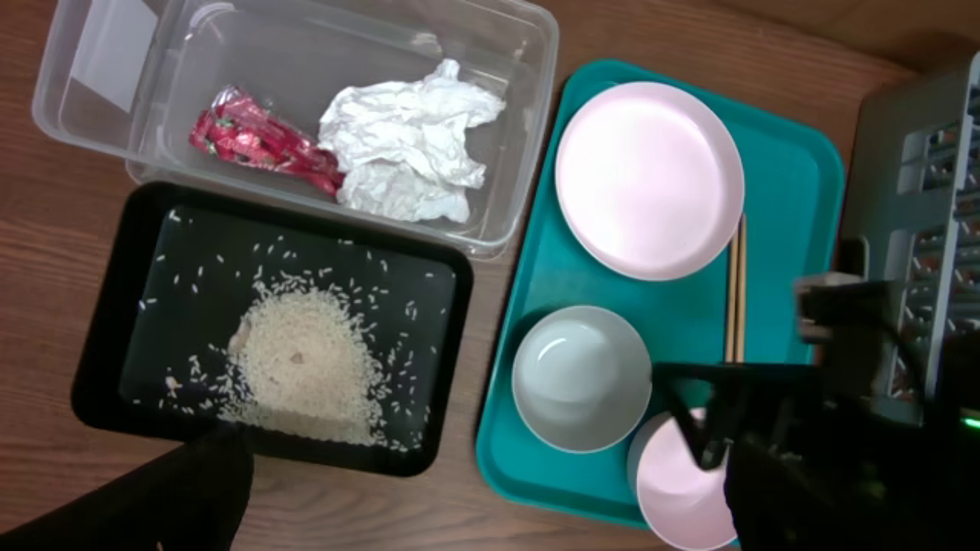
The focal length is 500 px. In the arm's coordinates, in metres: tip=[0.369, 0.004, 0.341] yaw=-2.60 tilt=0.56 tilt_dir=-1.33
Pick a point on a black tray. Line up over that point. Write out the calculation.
Black tray: pixel (147, 334)
Going straight down, the gripper lands at: (416, 346)
Error right in the picture ≈ -0.216 m
Error up in the picture ≈ 0.008 m
Picture right, in the arm's axes = (cos(yaw), sin(yaw)) = (cos(-2.60), sin(-2.60)) = (-0.857, -0.516)
Picture up, in the arm's axes = (-sin(yaw), cos(yaw)) = (0.516, -0.857)
Move = error right × picture right + error up × picture up = -0.216 × (-0.857, -0.516) + 0.008 × (0.516, -0.857) = (0.189, 0.105) m
Target = tip + move = (0.369, 0.004) + (0.189, 0.105) = (0.558, 0.109) m
Distance to move = √(0.189² + 0.105²) = 0.216 m
Lined up already (within 0.02 m)? 0.216 ≥ 0.02, so no
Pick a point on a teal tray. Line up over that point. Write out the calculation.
Teal tray: pixel (548, 479)
Going straight down, the gripper lands at: (416, 346)
Error right in the picture ≈ 0.122 m
Error up in the picture ≈ -0.120 m
Picture right, in the arm's axes = (cos(yaw), sin(yaw)) = (cos(-2.60), sin(-2.60)) = (-0.857, -0.516)
Picture up, in the arm's axes = (-sin(yaw), cos(yaw)) = (0.516, -0.857)
Move = error right × picture right + error up × picture up = 0.122 × (-0.857, -0.516) + (-0.120) × (0.516, -0.857) = (-0.166, 0.040) m
Target = tip + move = (0.369, 0.004) + (-0.166, 0.040) = (0.203, 0.044) m
Distance to move = √((-0.166)² + 0.040²) = 0.171 m
Lined up already (within 0.02 m)? 0.171 ≥ 0.02, so no
